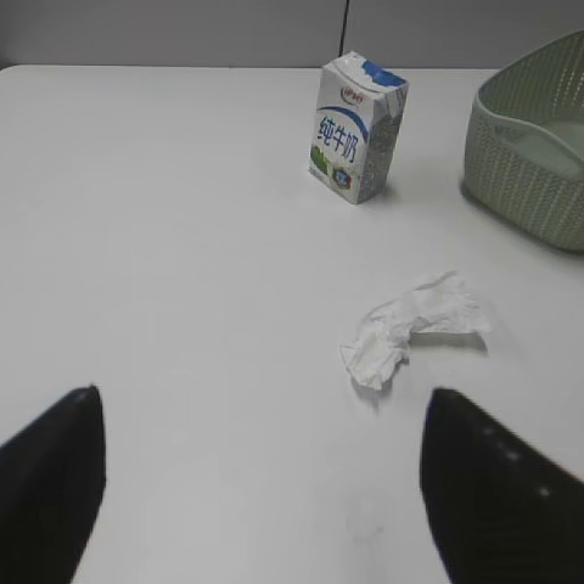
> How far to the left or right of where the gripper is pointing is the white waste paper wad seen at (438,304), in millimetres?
130 mm to the right
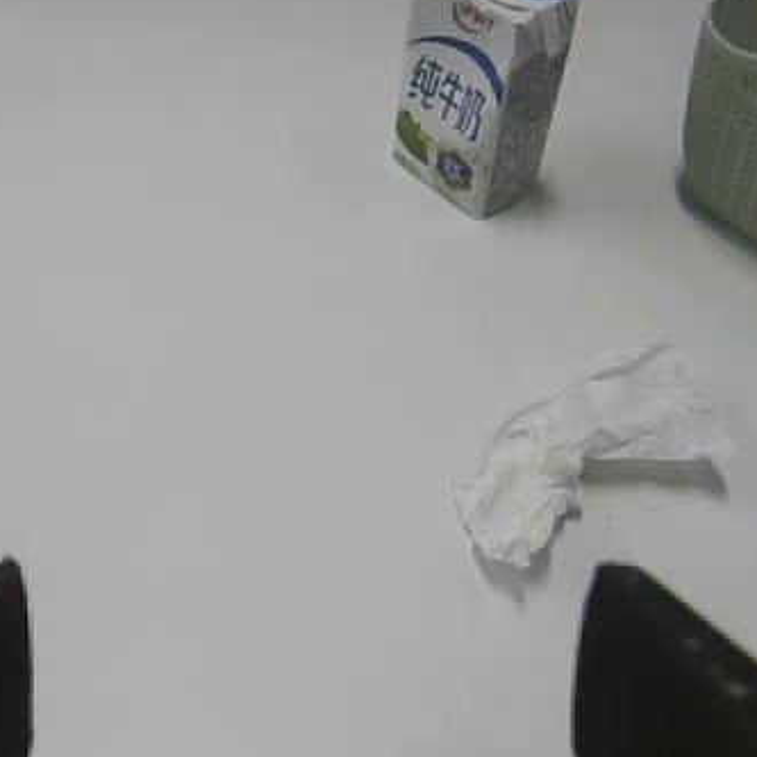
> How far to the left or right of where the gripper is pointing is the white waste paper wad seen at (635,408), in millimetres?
132 mm to the right
